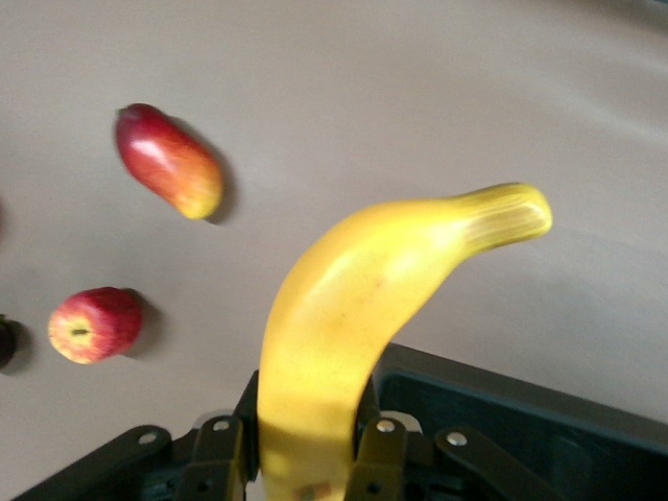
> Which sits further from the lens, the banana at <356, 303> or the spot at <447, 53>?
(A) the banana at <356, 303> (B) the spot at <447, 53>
(B) the spot at <447, 53>
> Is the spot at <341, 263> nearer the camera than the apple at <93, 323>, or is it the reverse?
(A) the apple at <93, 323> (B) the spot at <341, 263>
(B) the spot at <341, 263>
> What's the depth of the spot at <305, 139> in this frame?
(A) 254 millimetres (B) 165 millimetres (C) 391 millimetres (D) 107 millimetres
(C) 391 millimetres
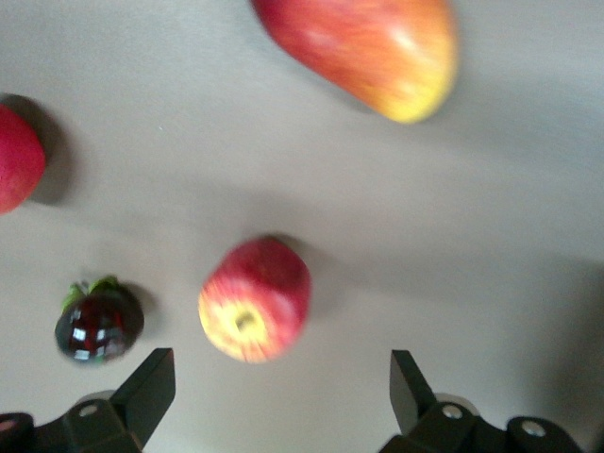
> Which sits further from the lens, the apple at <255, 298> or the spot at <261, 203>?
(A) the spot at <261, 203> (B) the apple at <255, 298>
(A) the spot at <261, 203>
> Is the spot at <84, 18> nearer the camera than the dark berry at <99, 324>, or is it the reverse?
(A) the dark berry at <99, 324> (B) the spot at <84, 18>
(B) the spot at <84, 18>
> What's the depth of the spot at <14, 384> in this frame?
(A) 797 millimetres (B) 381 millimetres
(B) 381 millimetres
